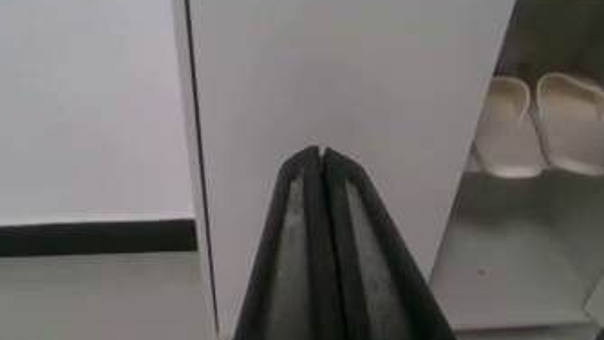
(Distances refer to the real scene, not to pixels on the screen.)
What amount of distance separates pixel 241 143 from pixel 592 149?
412 millimetres

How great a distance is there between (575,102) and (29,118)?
0.710 meters

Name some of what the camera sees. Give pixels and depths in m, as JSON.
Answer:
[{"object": "beige slippers", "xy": [556, 123], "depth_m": 0.708}]

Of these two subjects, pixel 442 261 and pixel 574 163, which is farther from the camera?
pixel 442 261

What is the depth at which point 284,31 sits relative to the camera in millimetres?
445

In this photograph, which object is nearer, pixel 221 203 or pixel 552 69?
pixel 221 203

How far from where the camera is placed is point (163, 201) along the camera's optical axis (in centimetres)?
94.2

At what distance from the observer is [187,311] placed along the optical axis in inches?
36.36

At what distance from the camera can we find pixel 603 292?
75.1 centimetres

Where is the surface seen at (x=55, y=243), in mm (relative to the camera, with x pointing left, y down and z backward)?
(410, 121, -963)

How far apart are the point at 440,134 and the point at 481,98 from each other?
4.7 centimetres

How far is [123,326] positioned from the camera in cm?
89.7

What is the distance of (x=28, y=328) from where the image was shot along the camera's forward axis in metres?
0.884

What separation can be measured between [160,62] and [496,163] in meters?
0.435

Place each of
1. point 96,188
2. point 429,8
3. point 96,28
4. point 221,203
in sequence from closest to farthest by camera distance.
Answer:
point 429,8 → point 221,203 → point 96,28 → point 96,188

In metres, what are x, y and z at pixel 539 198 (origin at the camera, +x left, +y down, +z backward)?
(-0.365, 0.044, -0.935)

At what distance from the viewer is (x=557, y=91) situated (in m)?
0.736

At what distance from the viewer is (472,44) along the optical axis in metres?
0.480
